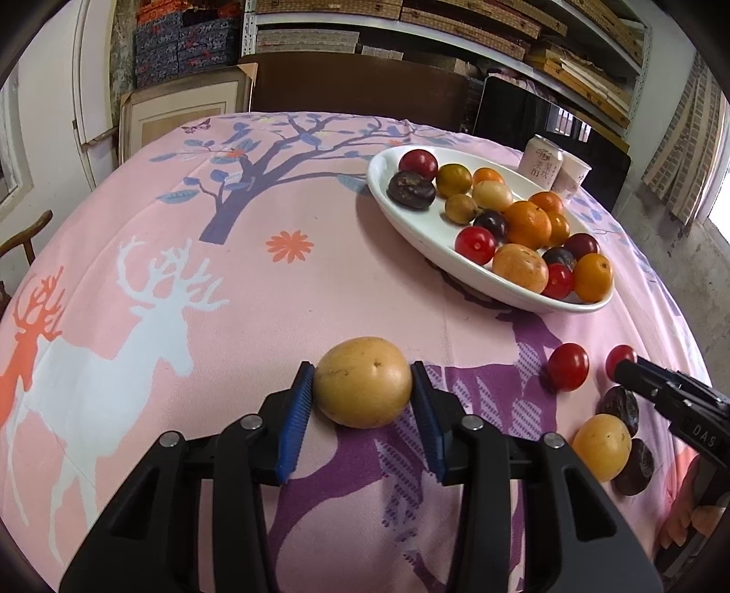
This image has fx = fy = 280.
(1) What is the direct line distance between the plate @ x=411, y=228 and the pink printed tablecloth @ x=228, y=292 (cm)? Just the number.
Solution: 11.6
(2) What is the direct line distance between the yellow-brown oval fruit @ x=364, y=382 and the spot at x=495, y=132 (cm)? Just the number.
Solution: 115.9
(3) What is the direct line distance between the spot at x=217, y=95 and the spot at x=350, y=422 (cm)? Just the number.
Solution: 116.7
(4) What is the direct line distance between the spot at x=269, y=349 and the spot at x=444, y=181 (cm)? Just the number.
Solution: 21.7
(5) What is the direct line distance between the spot at x=315, y=136 and the spot at x=505, y=345 (cm)? Just the number.
Solution: 36.0
(6) From this vantage point, how far off is the spot at x=495, y=132 (cm)? Just the number.
Solution: 86.4
(7) What is the depth value of the yellow-brown oval fruit @ x=364, y=382 (cm)? Just the number.
Solution: 9.7
(8) Tell me how far into the scene the pink printed tablecloth @ x=228, y=292 sits, measured from the camera. (in cm) Just the number.
Solution: 15.6
